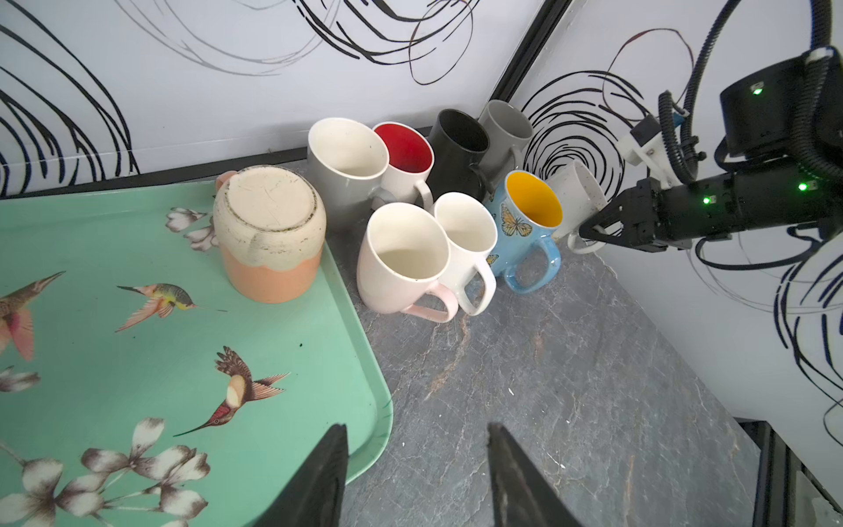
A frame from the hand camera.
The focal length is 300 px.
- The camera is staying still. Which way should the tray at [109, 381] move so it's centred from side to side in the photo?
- right
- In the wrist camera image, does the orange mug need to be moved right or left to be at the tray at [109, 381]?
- left
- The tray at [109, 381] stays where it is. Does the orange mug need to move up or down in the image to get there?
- down
